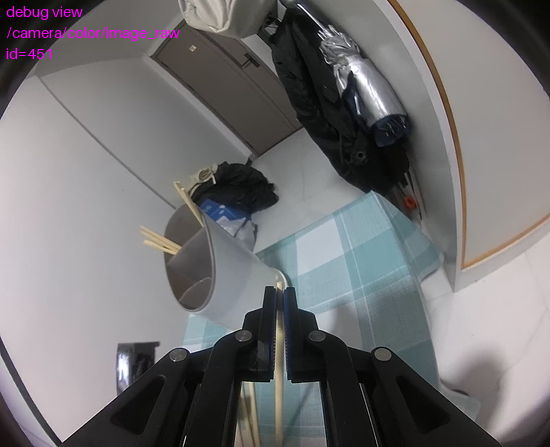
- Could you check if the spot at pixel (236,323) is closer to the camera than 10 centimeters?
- nope
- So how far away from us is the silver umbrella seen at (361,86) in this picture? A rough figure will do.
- 24 centimeters
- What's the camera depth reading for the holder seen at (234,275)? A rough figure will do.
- 22 centimeters
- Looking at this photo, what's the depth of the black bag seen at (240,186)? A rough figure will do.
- 135 centimeters
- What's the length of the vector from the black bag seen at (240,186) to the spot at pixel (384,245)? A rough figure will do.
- 123 centimeters
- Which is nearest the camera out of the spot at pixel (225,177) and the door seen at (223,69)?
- the spot at pixel (225,177)
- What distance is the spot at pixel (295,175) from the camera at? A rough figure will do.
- 155 centimeters
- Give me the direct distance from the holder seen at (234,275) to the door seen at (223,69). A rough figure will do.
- 250 centimeters
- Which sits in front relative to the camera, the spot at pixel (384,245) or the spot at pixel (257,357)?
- the spot at pixel (257,357)
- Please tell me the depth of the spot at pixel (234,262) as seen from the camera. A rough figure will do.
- 23 centimeters
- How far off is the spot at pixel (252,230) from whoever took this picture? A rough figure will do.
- 132 centimeters
